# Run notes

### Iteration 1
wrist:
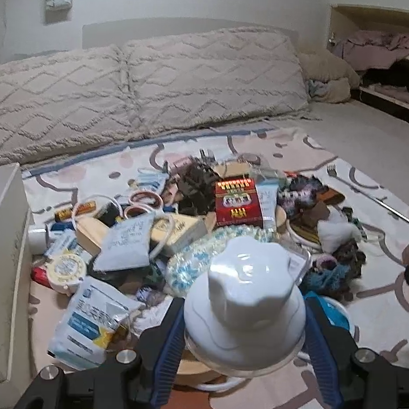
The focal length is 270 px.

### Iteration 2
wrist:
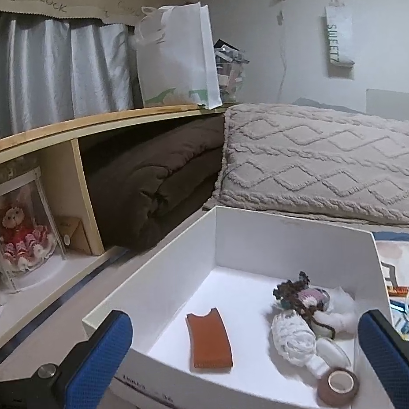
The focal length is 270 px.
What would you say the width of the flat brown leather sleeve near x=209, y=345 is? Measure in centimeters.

4.9

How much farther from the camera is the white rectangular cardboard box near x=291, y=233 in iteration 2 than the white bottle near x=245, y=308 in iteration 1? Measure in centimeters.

34.7

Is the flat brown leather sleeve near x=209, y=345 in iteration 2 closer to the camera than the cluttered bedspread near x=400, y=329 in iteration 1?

nope

